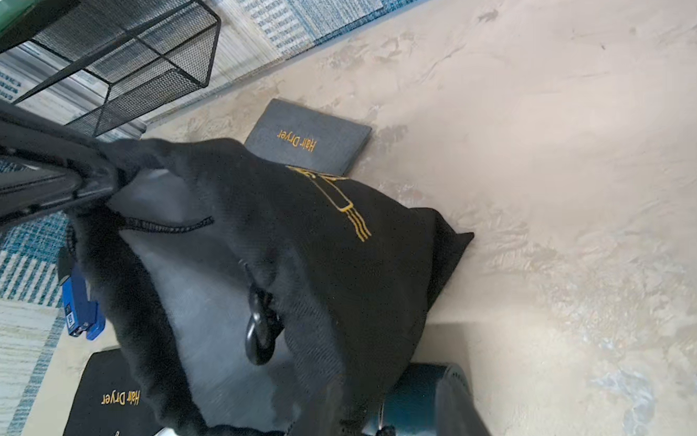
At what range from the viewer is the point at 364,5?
521 mm

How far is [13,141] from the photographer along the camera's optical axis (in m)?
0.139

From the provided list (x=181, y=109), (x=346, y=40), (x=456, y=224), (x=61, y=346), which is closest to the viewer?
(x=456, y=224)

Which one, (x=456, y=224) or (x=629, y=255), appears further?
(x=456, y=224)

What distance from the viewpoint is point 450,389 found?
0.089 metres

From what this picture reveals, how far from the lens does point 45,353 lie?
706 millimetres

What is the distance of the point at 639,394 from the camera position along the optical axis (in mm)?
210

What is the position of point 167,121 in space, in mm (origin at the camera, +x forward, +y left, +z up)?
(770, 366, 188)

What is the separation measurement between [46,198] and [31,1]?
0.413 m

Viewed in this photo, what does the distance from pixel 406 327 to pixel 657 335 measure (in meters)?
0.168

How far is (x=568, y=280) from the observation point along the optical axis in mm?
254

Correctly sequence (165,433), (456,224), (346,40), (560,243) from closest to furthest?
1. (560,243)
2. (456,224)
3. (165,433)
4. (346,40)

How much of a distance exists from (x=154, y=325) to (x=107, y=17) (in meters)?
0.610

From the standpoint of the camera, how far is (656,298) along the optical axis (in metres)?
0.220

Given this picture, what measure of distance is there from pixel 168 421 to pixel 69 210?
0.100m

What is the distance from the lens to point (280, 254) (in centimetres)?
15.4

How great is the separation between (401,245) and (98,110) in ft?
2.007

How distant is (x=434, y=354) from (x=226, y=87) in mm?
589

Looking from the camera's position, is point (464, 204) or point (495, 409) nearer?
point (495, 409)

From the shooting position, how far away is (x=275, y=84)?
585mm

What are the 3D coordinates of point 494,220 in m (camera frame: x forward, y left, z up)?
(0.303, -0.131, -0.002)

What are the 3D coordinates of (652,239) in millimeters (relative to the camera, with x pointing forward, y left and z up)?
(231, -220, -15)
